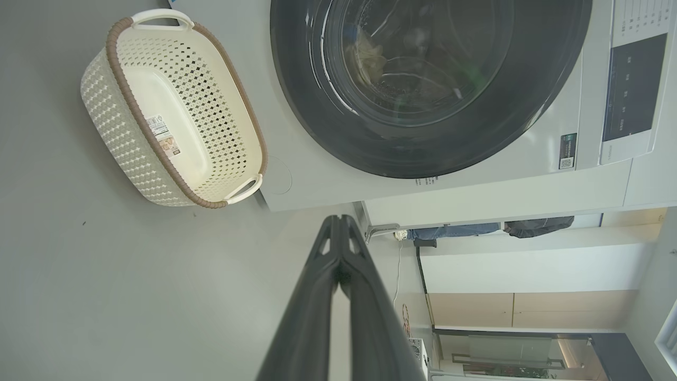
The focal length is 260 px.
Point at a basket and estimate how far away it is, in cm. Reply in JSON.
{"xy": [167, 106], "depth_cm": 51.6}
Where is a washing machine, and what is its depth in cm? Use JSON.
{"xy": [421, 96], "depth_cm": 49.2}
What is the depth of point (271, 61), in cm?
51.0
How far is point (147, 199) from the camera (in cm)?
41.4
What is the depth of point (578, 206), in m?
1.13
